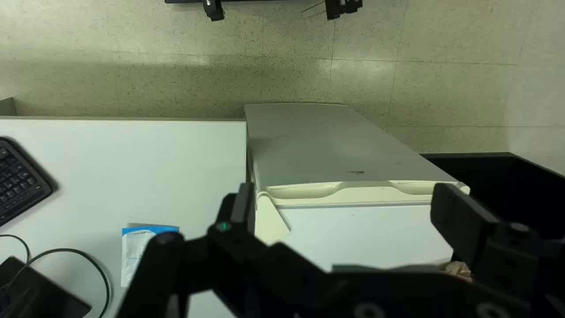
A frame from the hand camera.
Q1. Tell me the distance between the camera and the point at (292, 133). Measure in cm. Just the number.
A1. 102.9

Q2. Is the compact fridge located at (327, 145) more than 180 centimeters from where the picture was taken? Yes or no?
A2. No

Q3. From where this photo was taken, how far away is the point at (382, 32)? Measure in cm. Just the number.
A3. 138.2

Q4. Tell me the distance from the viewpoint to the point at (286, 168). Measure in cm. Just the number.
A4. 76.5

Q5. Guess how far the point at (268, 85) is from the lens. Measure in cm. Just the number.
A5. 143.3

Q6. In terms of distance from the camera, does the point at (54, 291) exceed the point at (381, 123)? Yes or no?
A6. No

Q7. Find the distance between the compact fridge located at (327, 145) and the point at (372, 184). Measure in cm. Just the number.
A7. 26.1

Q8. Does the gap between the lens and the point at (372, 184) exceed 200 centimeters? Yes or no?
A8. No

